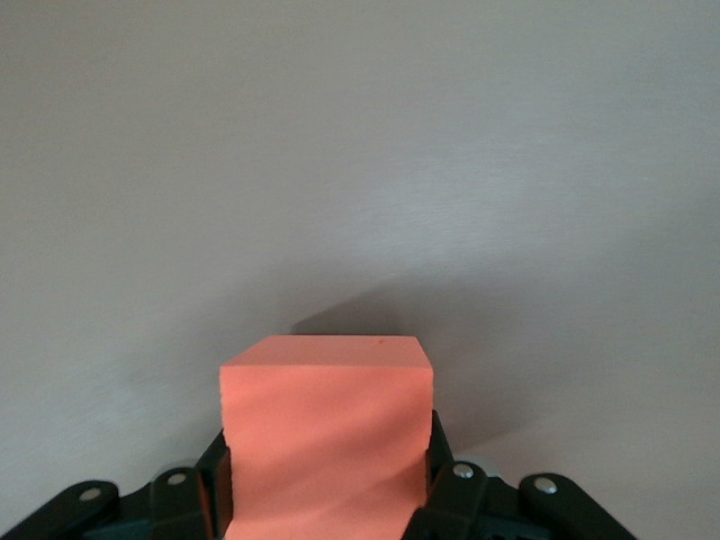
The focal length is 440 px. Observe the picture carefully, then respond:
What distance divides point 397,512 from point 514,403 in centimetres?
8.2

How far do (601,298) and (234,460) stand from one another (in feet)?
0.513

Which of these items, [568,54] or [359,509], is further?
[568,54]

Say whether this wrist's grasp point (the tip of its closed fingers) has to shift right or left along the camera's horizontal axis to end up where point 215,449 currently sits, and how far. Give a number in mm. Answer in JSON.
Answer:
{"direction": "left", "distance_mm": 33}

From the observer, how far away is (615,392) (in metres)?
0.183

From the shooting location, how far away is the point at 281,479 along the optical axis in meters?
0.126

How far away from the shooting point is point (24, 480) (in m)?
0.203

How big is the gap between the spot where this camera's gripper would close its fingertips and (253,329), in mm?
60

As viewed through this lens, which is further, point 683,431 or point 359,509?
point 683,431

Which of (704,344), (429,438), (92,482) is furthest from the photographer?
(704,344)

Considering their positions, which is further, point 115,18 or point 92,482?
point 115,18

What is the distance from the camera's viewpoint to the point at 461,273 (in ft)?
0.616

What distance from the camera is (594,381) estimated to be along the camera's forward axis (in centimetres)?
18.4

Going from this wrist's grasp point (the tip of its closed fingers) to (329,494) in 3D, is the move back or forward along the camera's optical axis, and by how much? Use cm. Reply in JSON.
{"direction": "back", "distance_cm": 3.8}

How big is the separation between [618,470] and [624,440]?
1.3cm

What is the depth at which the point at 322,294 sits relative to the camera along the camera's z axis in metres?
0.192

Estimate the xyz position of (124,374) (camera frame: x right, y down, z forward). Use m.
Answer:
(-0.110, 0.047, 0.199)

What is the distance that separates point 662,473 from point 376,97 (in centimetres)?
20.1

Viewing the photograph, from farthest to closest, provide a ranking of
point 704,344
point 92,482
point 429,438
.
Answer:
point 704,344 > point 429,438 > point 92,482

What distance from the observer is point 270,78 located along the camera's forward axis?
194 mm

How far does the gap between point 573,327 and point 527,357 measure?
2.3cm

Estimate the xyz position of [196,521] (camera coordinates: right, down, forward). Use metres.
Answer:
(-0.034, 0.051, 0.089)

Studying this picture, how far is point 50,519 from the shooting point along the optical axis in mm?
96

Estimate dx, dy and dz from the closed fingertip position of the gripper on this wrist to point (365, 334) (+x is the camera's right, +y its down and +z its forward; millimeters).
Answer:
(12, -32, 27)

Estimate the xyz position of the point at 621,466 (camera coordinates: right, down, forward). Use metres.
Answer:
(0.110, 0.082, 0.183)

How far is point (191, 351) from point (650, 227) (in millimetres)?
207

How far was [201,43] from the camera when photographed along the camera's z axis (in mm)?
197
